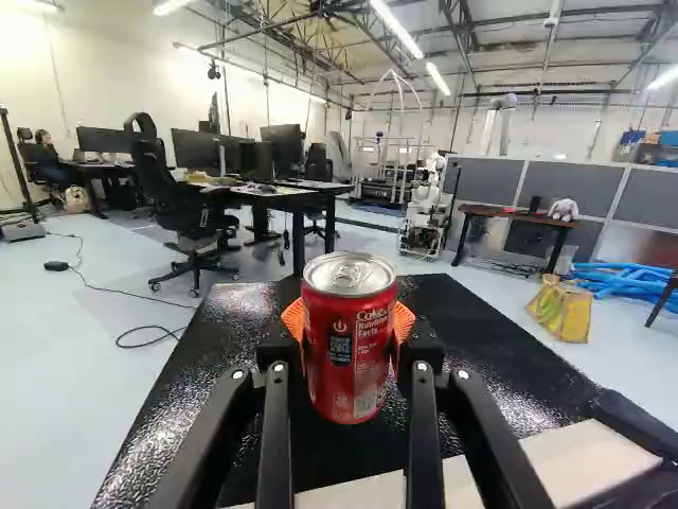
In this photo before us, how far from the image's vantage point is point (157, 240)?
299.9cm

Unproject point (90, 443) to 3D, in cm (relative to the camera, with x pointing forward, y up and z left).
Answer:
(89.1, -65.8, 95.1)

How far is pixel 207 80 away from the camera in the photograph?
5026 millimetres

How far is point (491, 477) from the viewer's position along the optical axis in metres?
0.089

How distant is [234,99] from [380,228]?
447.8 centimetres

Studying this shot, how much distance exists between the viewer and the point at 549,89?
573.2cm

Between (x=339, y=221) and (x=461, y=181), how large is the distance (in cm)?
207.4

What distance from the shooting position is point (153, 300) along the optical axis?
1811mm

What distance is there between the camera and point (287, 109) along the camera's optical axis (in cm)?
645.9

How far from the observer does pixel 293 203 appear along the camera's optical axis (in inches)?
67.94

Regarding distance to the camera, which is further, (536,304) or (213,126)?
(213,126)

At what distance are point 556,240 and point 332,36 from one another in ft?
20.034

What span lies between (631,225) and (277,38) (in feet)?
23.441

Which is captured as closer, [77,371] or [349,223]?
[77,371]

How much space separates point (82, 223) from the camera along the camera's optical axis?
3475 mm

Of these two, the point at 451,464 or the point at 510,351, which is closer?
the point at 451,464

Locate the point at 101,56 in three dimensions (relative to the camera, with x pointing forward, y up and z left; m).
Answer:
(3.790, 3.278, 3.913)
